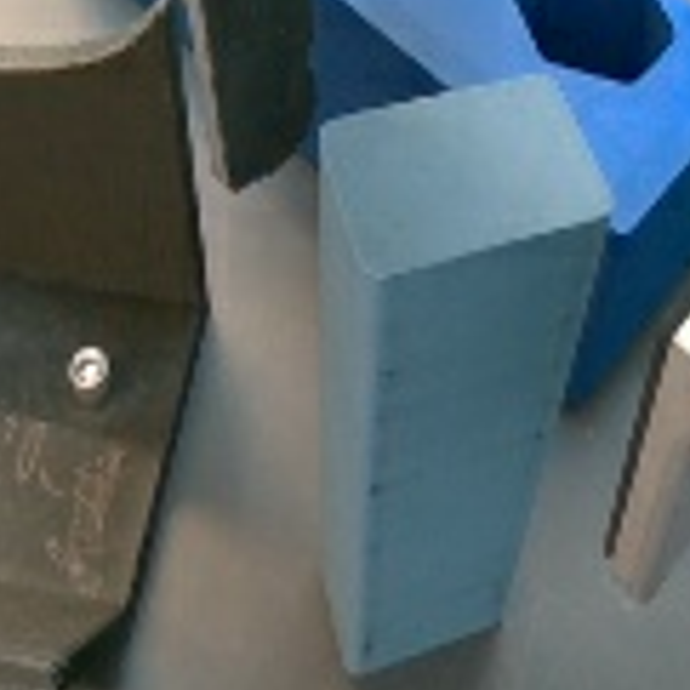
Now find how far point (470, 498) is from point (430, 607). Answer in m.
Approximately 0.03 m.
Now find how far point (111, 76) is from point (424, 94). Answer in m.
Approximately 0.08 m.
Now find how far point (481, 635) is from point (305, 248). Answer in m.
Approximately 0.10 m.
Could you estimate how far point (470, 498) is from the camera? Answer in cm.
Approximately 17 cm.
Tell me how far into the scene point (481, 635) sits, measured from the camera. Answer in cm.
Approximately 21 cm.
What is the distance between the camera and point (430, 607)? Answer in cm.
Approximately 19 cm.
